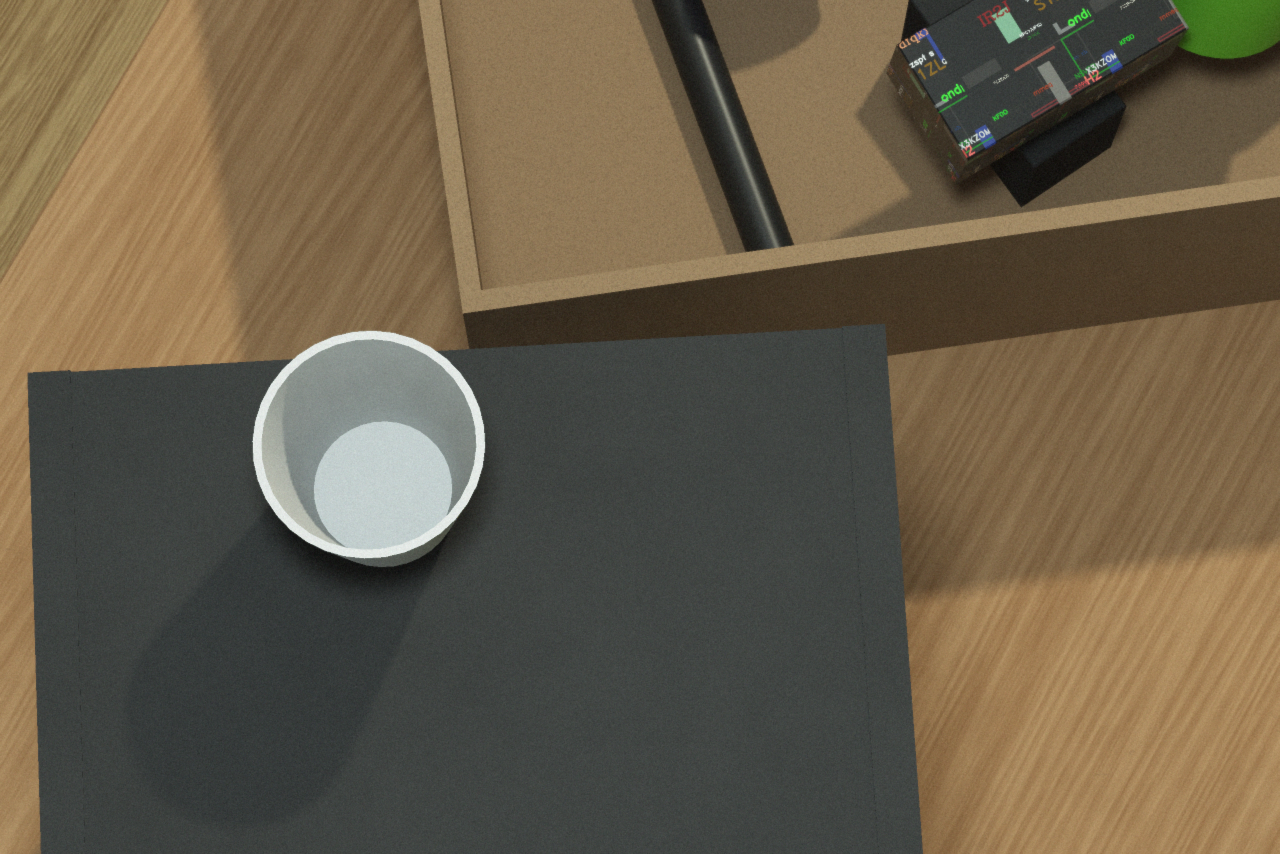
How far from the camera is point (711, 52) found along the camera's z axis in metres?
2.218

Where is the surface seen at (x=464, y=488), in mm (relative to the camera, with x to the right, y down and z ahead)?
(-62, 22, 1505)

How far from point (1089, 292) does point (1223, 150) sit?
14.5cm

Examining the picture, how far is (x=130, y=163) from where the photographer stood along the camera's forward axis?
2.234 m

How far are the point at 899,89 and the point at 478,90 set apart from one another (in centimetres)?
24.8

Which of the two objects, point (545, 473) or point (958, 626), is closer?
point (545, 473)

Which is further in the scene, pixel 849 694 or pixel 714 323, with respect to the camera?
pixel 714 323

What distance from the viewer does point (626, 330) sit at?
6.796 feet

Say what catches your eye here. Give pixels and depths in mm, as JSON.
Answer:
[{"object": "cup", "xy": [369, 447], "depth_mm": 1575}]

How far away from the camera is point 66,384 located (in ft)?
5.198

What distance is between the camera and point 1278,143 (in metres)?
2.232

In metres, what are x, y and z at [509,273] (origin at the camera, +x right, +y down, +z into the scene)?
(-0.068, -0.080, 2.218)

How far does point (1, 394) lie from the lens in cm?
220.8

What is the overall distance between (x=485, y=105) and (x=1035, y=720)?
16.90 inches

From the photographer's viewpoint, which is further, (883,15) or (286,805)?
(883,15)

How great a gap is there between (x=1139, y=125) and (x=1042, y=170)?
0.090 metres

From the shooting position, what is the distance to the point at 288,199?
7.316 feet

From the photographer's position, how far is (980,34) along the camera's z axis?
6.731 ft
